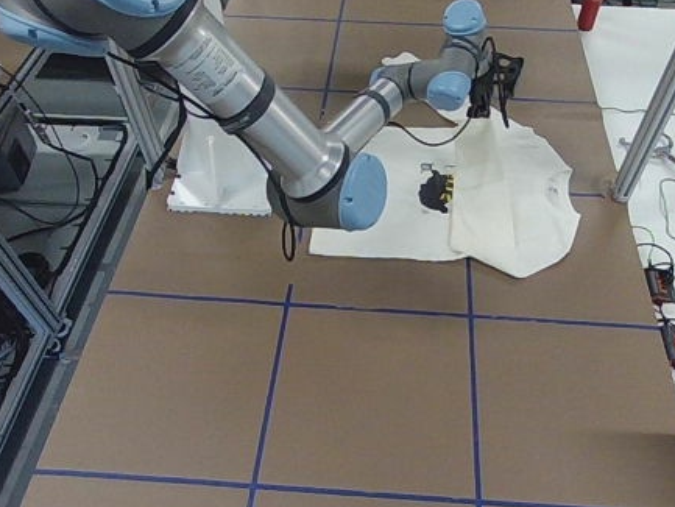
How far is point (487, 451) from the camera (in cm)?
106.4
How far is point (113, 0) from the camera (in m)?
0.56
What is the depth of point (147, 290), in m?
1.27
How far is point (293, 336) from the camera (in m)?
1.21
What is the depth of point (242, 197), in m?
1.44
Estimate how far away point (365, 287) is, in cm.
129.0
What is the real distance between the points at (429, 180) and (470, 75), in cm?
42.4
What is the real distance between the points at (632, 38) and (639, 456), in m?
1.72
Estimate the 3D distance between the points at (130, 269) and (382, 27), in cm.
123.5
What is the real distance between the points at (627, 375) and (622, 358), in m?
0.04
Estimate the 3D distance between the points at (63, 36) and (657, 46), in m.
2.07
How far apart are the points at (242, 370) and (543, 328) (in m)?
0.64
